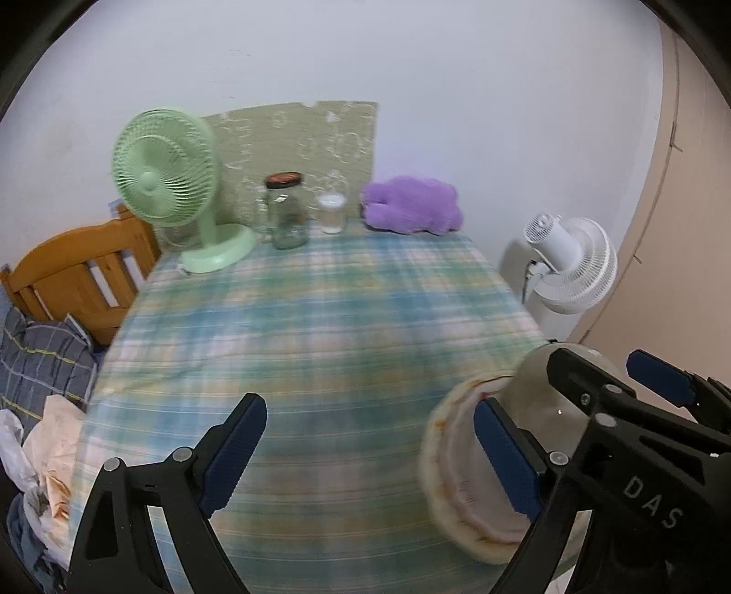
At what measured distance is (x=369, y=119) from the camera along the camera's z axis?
0.477m

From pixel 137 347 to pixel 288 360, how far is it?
25.8 cm

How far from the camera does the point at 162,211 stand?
33.6cm

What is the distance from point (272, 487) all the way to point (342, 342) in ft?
0.653

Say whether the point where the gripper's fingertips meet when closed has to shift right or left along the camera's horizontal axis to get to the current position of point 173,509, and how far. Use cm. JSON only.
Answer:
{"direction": "left", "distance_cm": 4.9}

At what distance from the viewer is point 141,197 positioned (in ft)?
0.987

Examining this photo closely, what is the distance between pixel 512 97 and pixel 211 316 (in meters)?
0.784

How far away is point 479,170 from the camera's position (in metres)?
0.588

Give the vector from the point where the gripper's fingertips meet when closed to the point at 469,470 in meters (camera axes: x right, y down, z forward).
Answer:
(0.086, 0.093, 0.071)

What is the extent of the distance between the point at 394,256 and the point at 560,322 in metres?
1.076

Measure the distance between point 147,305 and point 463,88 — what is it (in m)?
0.775

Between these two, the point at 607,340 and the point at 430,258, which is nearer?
the point at 430,258

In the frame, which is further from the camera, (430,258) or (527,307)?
(527,307)

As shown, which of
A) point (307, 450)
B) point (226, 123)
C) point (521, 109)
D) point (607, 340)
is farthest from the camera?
point (607, 340)

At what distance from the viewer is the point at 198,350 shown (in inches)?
13.16

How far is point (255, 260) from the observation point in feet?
1.606

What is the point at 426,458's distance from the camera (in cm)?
21.9

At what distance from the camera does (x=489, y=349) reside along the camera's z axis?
36.2 centimetres

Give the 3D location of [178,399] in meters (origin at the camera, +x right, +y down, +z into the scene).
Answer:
(-0.233, 0.098, 0.278)

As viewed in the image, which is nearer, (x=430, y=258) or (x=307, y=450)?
(x=307, y=450)

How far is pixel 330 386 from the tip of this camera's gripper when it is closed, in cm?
19.2

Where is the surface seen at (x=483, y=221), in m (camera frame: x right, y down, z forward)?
(0.316, -0.267, 0.695)

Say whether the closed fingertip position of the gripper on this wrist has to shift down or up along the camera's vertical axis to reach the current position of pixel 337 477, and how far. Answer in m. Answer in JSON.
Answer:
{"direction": "down", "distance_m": 0.117}

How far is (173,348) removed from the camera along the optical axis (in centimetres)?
33.3

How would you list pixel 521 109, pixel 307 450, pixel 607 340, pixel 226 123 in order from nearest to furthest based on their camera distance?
1. pixel 307 450
2. pixel 226 123
3. pixel 521 109
4. pixel 607 340

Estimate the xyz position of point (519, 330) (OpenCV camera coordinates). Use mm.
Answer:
(234, 17, 391)

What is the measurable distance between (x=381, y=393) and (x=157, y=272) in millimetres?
508
